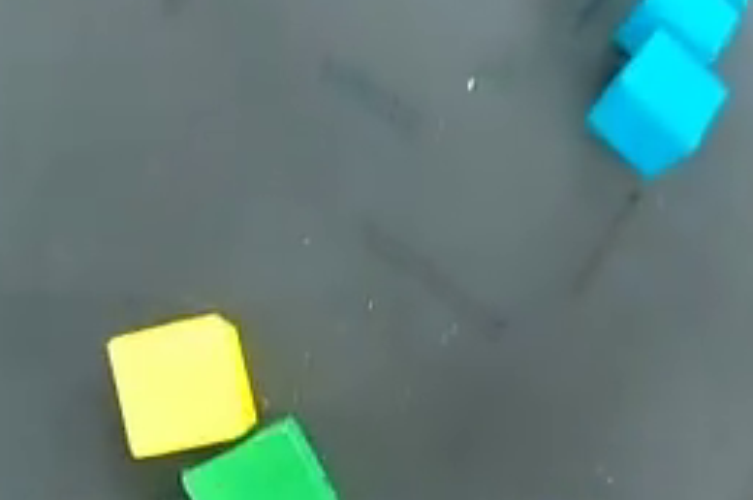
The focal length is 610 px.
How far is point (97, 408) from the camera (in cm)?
17.7
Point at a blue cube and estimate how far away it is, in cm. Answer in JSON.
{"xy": [661, 103], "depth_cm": 15.0}
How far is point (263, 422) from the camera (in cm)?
17.5
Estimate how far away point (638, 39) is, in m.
0.173
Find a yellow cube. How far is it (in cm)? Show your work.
Position in the image: (181, 379)
Edge pixels: (121, 400), (246, 371)
Apparent size = sqrt((246 - 121)^2 + (400 - 371)^2) = 128 px
Real size: about 3.3 cm
Depth = focal length * real size / apparent size = 610 * 3.3 / 128 = 15.7 cm
